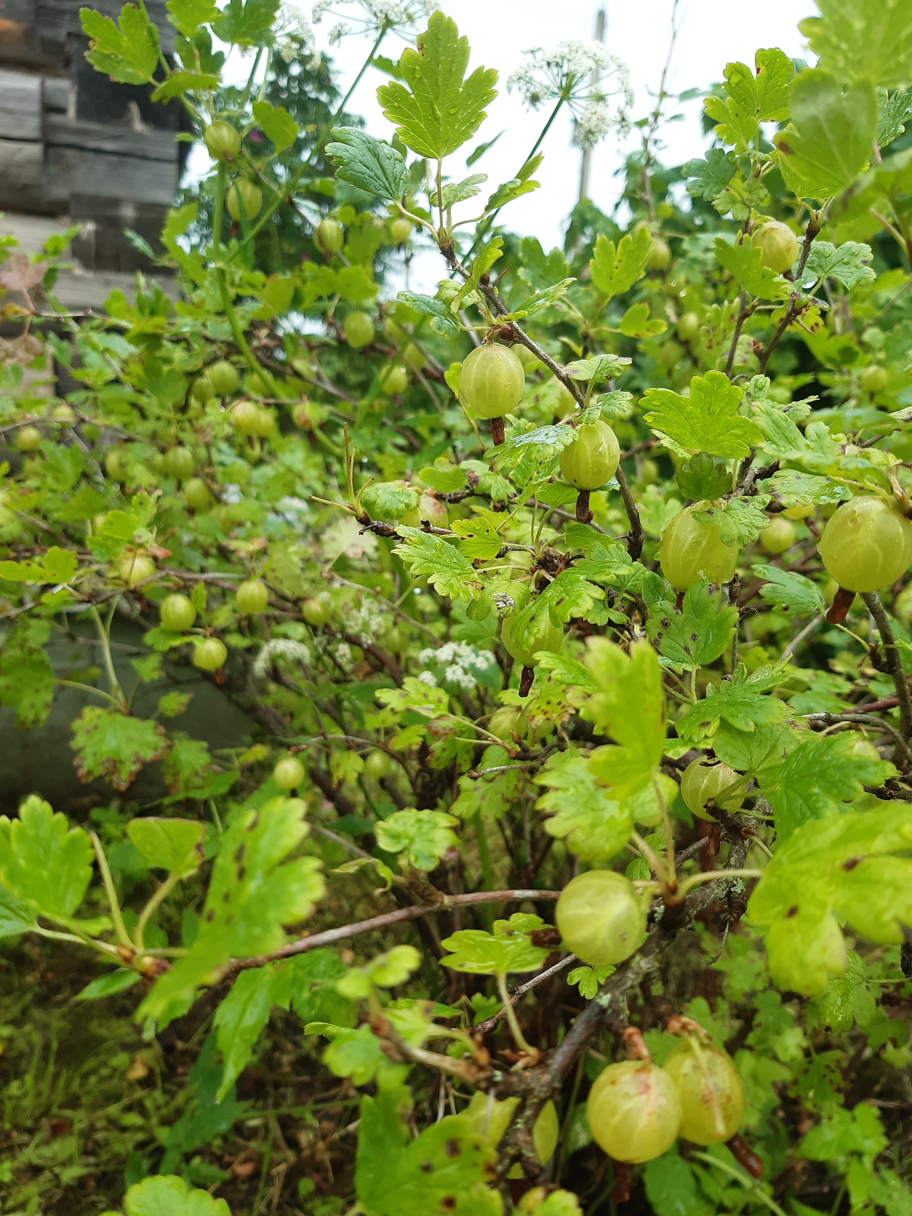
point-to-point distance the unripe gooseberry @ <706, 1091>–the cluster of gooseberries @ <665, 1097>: 12 millimetres
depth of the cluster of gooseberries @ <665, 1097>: 130 millimetres
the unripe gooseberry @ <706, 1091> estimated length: 20 millimetres
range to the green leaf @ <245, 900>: 119 millimetres
